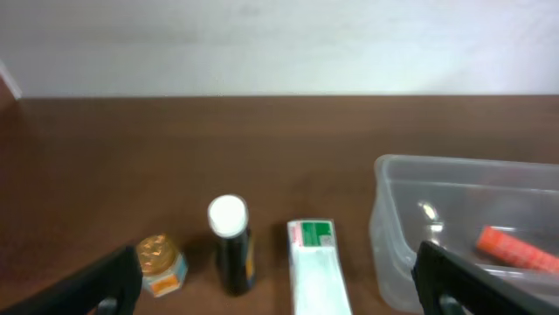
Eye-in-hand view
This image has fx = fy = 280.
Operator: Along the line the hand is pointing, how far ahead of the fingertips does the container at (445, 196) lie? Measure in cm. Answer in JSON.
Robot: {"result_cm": 20.7}
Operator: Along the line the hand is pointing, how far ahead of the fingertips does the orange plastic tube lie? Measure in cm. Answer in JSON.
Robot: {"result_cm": 15.4}
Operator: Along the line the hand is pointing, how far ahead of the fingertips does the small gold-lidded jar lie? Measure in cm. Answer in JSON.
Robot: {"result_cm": 12.5}
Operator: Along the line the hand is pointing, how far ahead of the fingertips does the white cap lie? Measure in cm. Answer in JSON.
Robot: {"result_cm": 11.8}
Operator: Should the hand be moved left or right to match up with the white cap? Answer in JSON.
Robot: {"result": "left"}
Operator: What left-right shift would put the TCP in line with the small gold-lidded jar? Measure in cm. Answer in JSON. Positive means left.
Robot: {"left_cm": 11.3}
